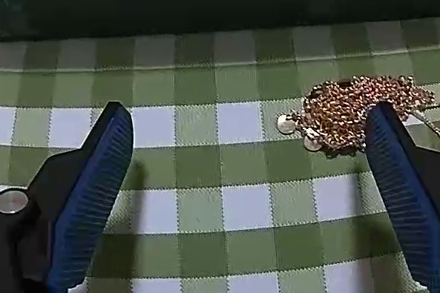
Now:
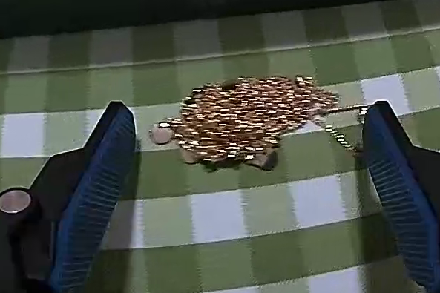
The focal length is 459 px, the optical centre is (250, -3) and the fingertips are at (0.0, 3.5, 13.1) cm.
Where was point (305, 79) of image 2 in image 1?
[407, 79]
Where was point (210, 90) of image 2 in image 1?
[330, 86]
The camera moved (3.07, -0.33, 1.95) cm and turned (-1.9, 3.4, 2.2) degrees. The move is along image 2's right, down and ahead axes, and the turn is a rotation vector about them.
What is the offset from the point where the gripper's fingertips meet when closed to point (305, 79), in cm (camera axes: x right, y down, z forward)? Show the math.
In image 1: (407, 79)
Lens distortion: too large to triangulate
Depth by eye ~ 14.1 cm
Right of the camera = (x - centre x) * depth / focal length = (305 - 250) * 14.1 / 459 = 1.7 cm
Down from the camera = (y - centre y) * depth / focal length = (79 - (-3)) * 14.1 / 459 = 2.5 cm
From the fingertips = (right, down, depth) - fingertips = (1.7, 2.5, 14.1) - (0.0, 3.5, 13.1) = (1.7, -1.0, 1.0) cm
Between the fingers? maybe
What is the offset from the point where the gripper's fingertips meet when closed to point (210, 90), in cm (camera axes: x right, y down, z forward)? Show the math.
In image 1: (330, 86)
Lens distortion: small
Without the rotation = (330, 86) rotated by (1.9, -3.4, -2.2) degrees = (305, 67)
Shift in x = 305 - 210 = 95 px
Pixels from centre = 305 - 250 = 55 px
Depth = (focal length * move right - pixels from centre * move ahead) / shift = (459 * 3.07 - 55 * 1.95) / 95 = (1409.13 - 107.25) / 95 = 1301.88 / 95 = 13.7 cm
Right of the camera = (x - centre x) * depth / focal length = (210 - 250) * 13.7 / 459 = -1.2 cm
Down from the camera = (y - centre y) * depth / focal length = (90 - (-3)) * 13.7 / 459 = 2.8 cm
From the fingertips = (right, down, depth) - fingertips = (-1.2, 2.8, 13.7) - (0.0, 3.5, 13.1) = (-1.2, -0.7, 0.6) cm
Between the fingers? maybe
